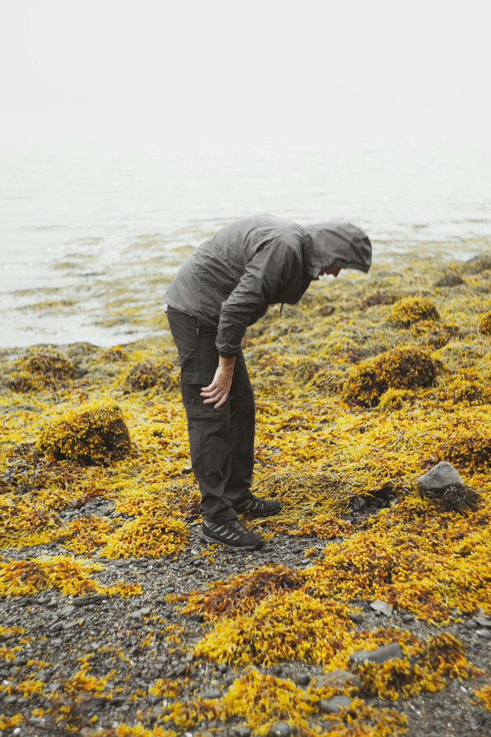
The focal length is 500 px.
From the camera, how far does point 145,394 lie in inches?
273

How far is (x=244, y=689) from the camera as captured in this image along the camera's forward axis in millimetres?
2498

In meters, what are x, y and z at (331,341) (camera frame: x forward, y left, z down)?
(7.80, -1.34, -0.42)

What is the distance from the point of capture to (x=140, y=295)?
14.6m

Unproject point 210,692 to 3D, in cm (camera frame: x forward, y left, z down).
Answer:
(252, 18, 163)

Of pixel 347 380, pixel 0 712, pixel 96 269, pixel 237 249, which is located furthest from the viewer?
pixel 96 269

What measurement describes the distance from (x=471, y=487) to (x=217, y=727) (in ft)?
8.57

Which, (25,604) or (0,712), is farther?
(25,604)

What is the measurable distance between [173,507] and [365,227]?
2113 cm

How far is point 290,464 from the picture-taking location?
4.86 metres

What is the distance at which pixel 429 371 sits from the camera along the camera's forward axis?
600 centimetres

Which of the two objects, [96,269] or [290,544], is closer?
[290,544]

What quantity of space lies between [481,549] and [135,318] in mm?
10388

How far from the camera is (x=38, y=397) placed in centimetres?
697

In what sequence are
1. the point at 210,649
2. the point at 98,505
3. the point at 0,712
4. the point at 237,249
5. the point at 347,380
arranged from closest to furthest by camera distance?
the point at 0,712 → the point at 210,649 → the point at 237,249 → the point at 98,505 → the point at 347,380

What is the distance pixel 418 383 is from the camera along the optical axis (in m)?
5.96

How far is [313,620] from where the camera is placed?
2.95 metres

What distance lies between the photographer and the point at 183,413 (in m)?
6.19

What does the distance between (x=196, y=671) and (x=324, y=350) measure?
18.1ft

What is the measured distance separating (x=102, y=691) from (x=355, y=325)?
6.89 m

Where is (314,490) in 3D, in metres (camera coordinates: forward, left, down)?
(4.37, -0.61, 1.07)

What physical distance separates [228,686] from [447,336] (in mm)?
5923
